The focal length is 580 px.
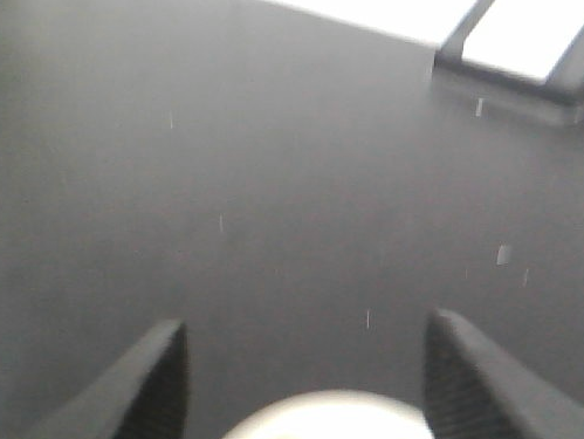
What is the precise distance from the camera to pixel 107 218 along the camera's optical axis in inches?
14.93

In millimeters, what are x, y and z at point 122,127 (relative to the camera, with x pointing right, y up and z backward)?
(-144, 79, -496)

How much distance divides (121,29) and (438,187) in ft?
1.641

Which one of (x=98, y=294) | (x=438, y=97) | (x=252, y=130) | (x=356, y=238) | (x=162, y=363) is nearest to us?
(x=162, y=363)

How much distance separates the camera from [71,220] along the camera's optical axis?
377mm

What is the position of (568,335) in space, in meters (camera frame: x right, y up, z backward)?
(0.139, -0.058, -0.291)

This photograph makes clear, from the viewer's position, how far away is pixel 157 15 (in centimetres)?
78.1

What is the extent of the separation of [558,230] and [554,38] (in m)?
0.247

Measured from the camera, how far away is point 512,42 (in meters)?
0.543

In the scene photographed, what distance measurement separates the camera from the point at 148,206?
1.283 ft

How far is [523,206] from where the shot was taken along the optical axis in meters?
0.390

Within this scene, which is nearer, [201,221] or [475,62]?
[201,221]

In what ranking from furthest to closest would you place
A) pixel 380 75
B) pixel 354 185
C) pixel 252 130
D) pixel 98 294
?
pixel 380 75 → pixel 252 130 → pixel 354 185 → pixel 98 294

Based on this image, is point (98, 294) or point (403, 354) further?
point (98, 294)

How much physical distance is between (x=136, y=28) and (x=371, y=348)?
0.593 m

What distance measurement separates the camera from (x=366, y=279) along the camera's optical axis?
1.075ft

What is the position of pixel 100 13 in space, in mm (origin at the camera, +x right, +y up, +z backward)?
(-260, 280, -790)

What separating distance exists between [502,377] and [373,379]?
18.5cm

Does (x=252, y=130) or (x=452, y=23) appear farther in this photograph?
(x=452, y=23)

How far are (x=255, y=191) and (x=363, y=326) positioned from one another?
0.146m

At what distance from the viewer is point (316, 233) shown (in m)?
0.365

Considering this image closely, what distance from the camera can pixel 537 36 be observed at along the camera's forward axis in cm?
53.5

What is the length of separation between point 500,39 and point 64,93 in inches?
16.48
